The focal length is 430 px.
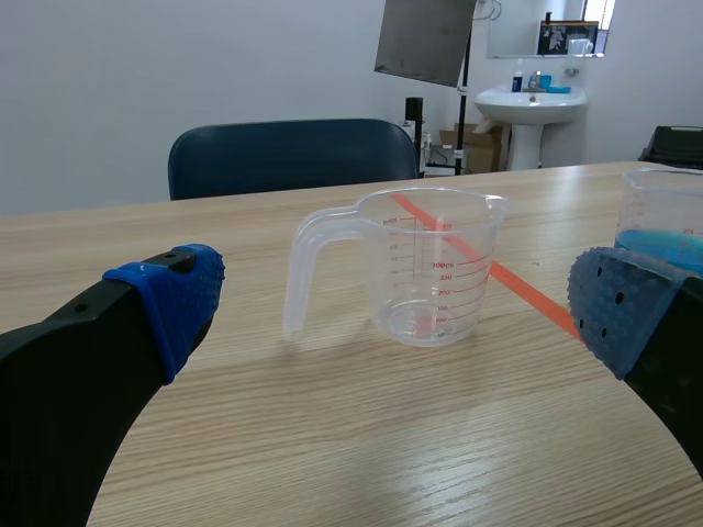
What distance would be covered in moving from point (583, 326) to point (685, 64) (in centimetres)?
307.1

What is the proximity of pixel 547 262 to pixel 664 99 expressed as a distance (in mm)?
2732

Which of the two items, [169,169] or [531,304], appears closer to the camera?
[531,304]

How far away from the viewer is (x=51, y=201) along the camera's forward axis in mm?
1621

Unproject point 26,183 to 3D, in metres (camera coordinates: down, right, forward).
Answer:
(-0.322, -1.206, 1.570)

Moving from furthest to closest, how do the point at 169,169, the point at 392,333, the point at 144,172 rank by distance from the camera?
the point at 144,172 → the point at 169,169 → the point at 392,333

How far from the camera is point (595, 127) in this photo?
244.4 centimetres

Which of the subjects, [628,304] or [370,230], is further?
[370,230]

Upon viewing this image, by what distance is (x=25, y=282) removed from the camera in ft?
1.211

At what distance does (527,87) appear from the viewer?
2411mm

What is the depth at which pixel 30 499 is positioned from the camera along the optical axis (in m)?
0.059

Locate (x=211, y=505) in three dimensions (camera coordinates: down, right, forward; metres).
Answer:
(0.099, -0.060, 0.180)

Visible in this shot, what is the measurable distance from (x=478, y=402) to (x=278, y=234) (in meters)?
0.300

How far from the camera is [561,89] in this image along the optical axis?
239.0 centimetres

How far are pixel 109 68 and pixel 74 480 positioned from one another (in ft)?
6.018

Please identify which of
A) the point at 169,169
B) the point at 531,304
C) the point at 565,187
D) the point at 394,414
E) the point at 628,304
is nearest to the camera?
the point at 628,304

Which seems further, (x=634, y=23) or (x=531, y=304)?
(x=634, y=23)

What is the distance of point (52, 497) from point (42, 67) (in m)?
1.869

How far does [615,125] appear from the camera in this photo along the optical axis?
2452 mm

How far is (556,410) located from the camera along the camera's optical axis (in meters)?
0.228

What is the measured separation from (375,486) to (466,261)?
0.126 m

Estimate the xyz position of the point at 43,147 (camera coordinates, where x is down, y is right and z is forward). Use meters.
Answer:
(-0.448, -1.129, 1.546)

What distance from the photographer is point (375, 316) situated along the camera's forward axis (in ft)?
0.946
